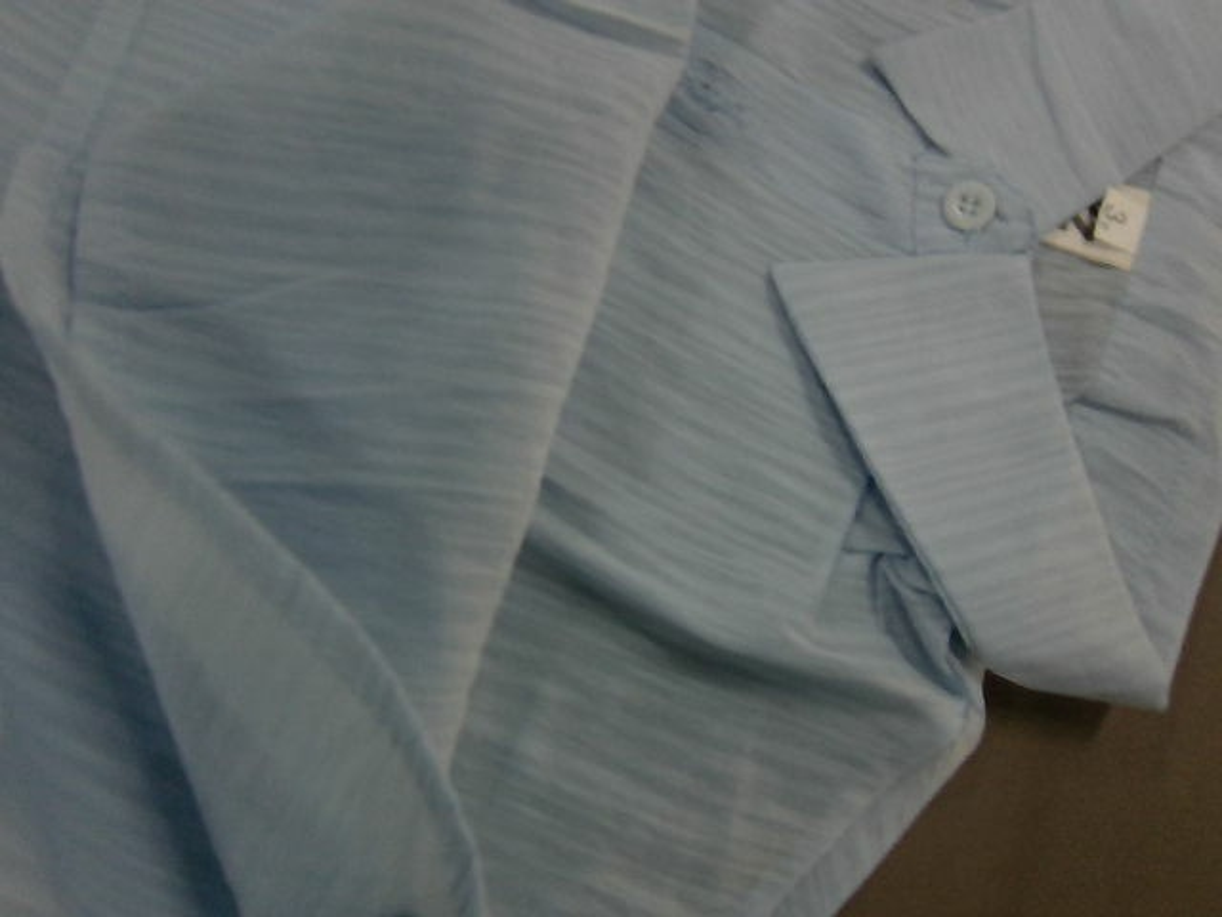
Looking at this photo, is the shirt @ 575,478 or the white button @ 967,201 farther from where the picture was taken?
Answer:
The white button
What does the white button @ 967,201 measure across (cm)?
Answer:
1.3 cm
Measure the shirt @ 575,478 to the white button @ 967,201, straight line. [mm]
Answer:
118 mm
